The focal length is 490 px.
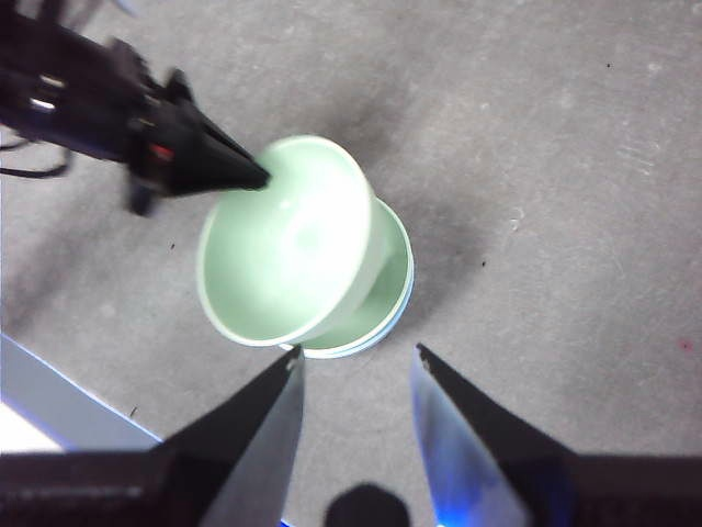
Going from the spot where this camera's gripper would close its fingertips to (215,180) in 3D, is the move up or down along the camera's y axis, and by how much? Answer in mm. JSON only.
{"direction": "up", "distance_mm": 77}

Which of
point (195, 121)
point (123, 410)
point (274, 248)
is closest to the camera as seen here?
point (195, 121)

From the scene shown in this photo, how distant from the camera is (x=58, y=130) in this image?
26.6 cm

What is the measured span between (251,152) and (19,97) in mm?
285

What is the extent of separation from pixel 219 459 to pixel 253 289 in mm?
274

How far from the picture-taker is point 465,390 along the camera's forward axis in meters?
0.104

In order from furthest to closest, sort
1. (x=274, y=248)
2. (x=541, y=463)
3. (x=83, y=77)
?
(x=274, y=248) → (x=83, y=77) → (x=541, y=463)

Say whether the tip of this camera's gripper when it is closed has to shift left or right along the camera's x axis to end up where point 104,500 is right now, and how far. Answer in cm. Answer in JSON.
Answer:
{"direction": "left", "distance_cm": 2.7}

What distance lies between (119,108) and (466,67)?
1.175 feet

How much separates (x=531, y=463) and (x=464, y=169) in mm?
421

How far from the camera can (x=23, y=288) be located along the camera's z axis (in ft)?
1.684

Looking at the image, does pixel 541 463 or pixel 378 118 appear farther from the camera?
pixel 378 118

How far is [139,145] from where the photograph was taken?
288 millimetres

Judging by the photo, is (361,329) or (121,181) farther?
(121,181)

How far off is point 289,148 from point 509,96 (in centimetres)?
26.4

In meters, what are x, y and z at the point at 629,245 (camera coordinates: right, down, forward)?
(0.220, -0.013, 0.406)

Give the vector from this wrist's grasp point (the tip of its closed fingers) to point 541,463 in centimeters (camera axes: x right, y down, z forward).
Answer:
(2.3, 0.0, -7.0)

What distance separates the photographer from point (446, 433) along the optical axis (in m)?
0.100

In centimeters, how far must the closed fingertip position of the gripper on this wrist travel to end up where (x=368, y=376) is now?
28.5

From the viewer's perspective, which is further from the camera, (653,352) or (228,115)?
(228,115)

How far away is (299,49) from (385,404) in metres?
0.406

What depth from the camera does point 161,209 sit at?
519 mm

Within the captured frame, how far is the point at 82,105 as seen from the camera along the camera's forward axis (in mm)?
265

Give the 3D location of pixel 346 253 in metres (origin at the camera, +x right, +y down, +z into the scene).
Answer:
(-0.010, -0.006, 0.347)

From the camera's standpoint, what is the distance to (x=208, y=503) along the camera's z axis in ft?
0.220

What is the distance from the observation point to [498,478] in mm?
76

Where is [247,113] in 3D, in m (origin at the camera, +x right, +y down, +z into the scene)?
(-0.124, -0.163, 0.546)
